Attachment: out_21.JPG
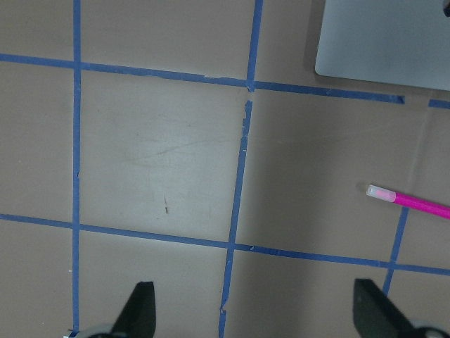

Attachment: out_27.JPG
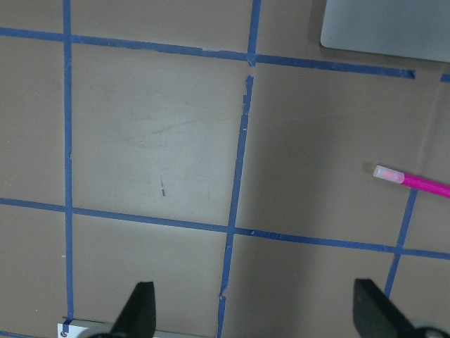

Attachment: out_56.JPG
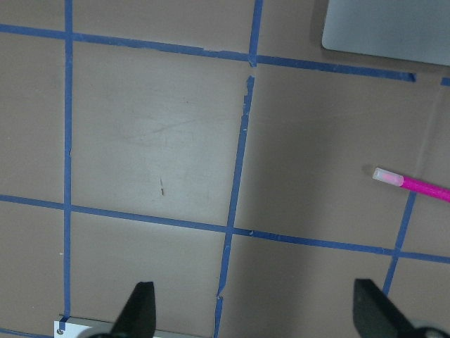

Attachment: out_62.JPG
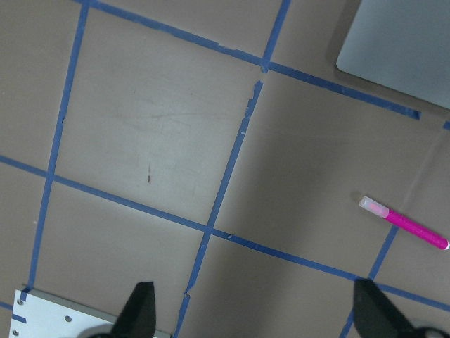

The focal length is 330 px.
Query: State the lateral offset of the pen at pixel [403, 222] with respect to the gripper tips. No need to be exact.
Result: Right: 224 millimeters
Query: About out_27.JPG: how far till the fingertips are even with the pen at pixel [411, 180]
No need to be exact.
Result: 268 millimeters
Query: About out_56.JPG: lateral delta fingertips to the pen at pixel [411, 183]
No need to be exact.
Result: Right: 230 millimeters
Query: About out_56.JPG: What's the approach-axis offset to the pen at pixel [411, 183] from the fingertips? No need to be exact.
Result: 268 millimeters
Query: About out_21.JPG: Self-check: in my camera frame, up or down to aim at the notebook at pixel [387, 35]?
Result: Up
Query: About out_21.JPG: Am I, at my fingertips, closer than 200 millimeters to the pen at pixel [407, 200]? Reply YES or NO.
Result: NO
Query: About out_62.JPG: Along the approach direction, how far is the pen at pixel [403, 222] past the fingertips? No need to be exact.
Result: 272 millimeters
